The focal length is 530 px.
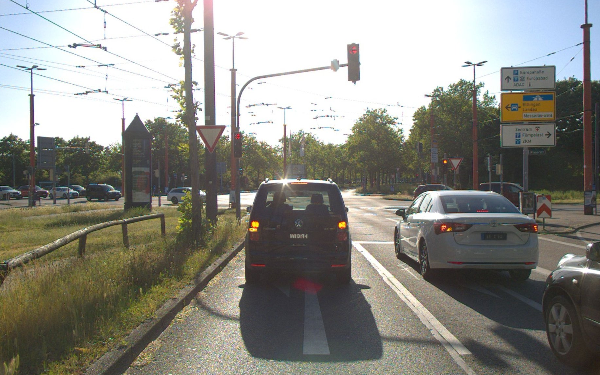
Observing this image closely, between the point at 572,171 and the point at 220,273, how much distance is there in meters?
67.3

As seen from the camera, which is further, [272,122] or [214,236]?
[272,122]

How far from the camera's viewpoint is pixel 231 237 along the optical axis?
13.4 metres

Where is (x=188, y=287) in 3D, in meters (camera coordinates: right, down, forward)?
(-1.54, 1.32, 7.30)

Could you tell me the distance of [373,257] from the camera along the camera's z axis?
1145 centimetres

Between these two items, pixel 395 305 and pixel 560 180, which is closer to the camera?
pixel 395 305

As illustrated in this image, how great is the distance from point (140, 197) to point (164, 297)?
2466 centimetres

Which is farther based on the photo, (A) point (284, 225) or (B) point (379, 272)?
(B) point (379, 272)

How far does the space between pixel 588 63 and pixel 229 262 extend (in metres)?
27.0

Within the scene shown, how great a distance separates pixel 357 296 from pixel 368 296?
165 millimetres

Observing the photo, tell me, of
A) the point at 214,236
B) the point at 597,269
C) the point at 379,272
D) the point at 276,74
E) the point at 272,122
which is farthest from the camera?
the point at 272,122

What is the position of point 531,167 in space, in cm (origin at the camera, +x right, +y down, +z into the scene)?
(3167, -253, 7175)

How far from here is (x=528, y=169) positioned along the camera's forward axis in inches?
2845

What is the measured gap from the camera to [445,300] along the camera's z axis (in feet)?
24.0

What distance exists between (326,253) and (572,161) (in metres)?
66.5

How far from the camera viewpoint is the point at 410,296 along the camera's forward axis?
290 inches

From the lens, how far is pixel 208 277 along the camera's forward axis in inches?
324

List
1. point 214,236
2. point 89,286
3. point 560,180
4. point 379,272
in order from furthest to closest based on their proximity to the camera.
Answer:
1. point 560,180
2. point 214,236
3. point 379,272
4. point 89,286

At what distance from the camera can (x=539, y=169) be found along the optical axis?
71835 mm

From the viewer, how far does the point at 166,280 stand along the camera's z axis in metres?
7.62

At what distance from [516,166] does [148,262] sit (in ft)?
223

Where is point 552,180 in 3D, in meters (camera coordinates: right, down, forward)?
(32.75, -0.80, 68.27)

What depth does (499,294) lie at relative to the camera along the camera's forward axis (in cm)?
763
